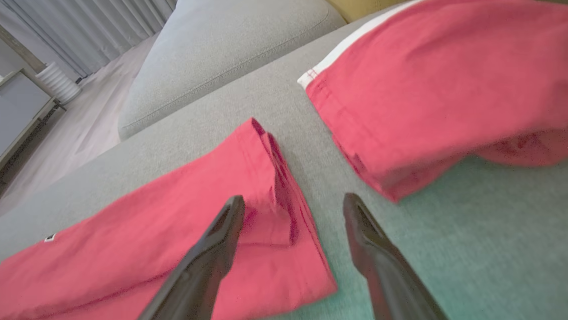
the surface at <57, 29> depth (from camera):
294 cm
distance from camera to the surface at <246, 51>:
49 cm
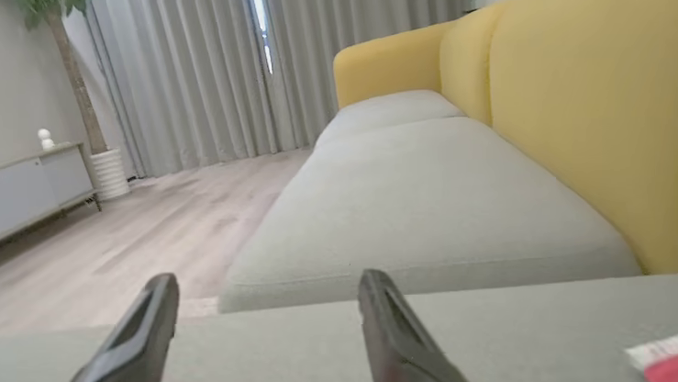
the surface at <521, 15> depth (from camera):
121 cm
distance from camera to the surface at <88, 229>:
248 cm
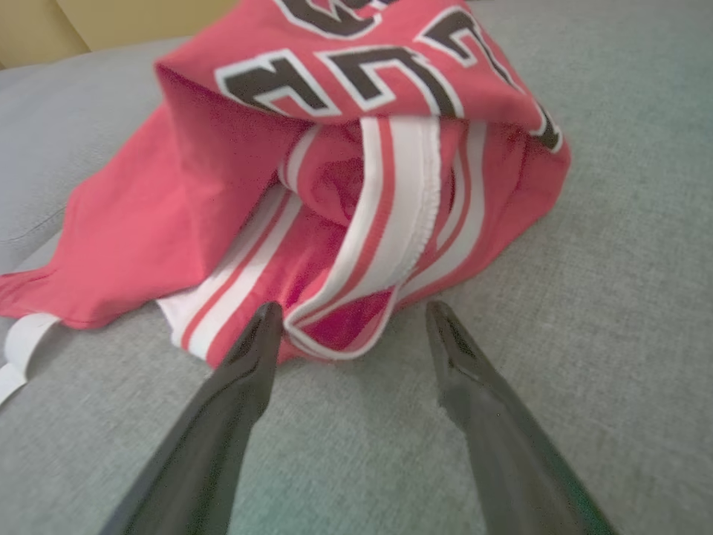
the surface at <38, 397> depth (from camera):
15 cm
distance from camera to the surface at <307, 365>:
12 cm
